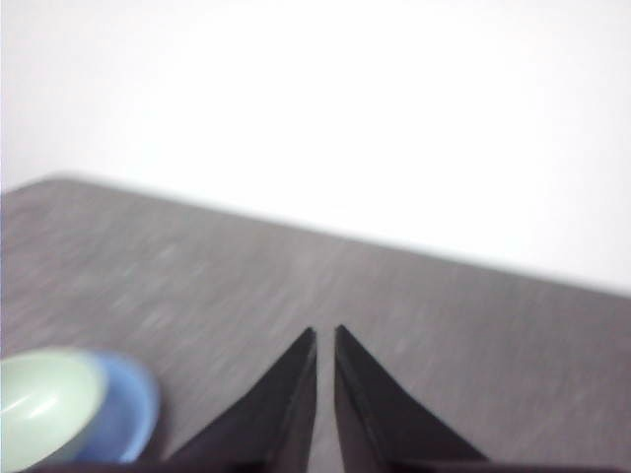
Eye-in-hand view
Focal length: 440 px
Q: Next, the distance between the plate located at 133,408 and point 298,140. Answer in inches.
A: Looks like 20.5 in.
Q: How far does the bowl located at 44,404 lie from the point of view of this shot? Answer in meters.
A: 0.427 m, roughly.
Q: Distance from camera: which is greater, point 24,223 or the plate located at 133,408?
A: That's point 24,223.
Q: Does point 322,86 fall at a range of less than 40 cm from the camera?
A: nope
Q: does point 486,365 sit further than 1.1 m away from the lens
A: nope
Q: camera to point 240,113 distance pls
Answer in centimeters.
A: That's 81.9 cm.
